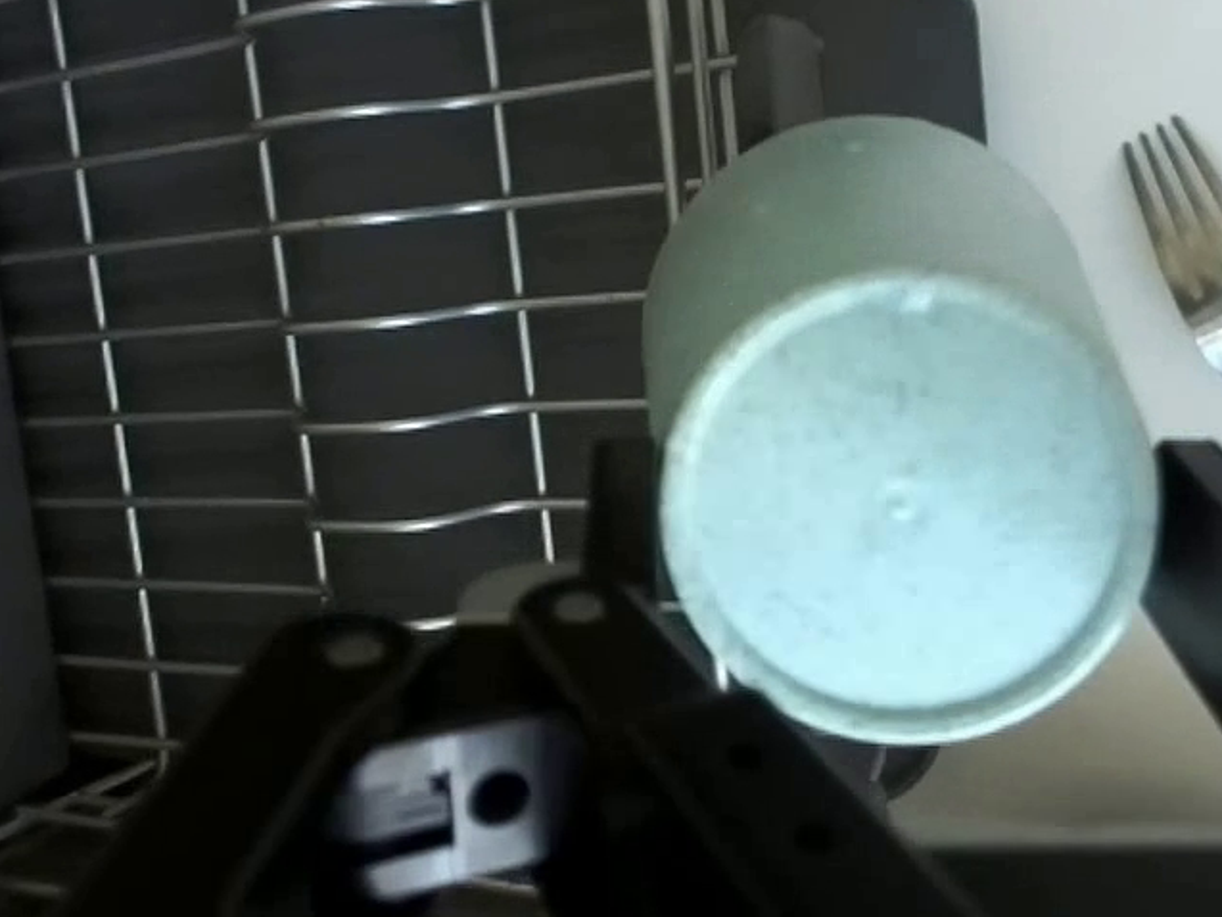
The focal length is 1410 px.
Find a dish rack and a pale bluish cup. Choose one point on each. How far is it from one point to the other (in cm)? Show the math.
Dish rack: pixel (355, 94), depth ≈ 44.8 cm
Pale bluish cup: pixel (910, 497), depth ≈ 15.5 cm
Difference in the image plane ≈ 15.8 cm
Depth difference = 44.8 - 15.5 = 29.3 cm
Straight-line distance = √(difference in the image plane² + depth difference²) = √(15.8² + 29.3²) = 33.3 cm
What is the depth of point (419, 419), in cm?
45.4
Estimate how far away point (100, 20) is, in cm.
47.6
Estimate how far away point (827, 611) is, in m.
0.159
